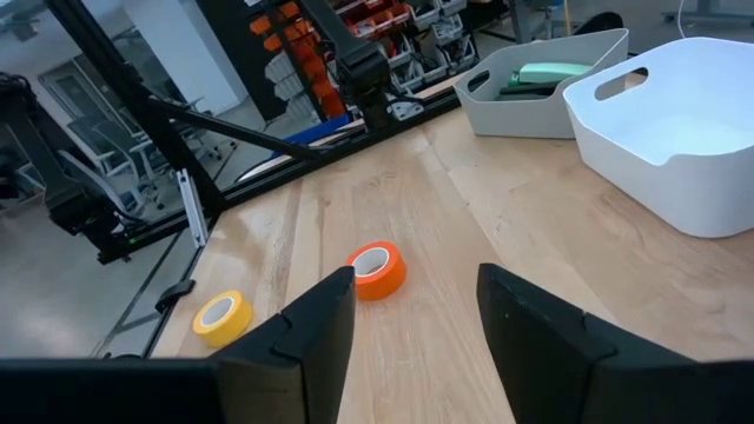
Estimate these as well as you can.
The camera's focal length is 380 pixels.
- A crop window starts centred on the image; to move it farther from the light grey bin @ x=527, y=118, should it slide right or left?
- Left
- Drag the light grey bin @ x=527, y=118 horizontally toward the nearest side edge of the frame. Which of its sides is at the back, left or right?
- Left
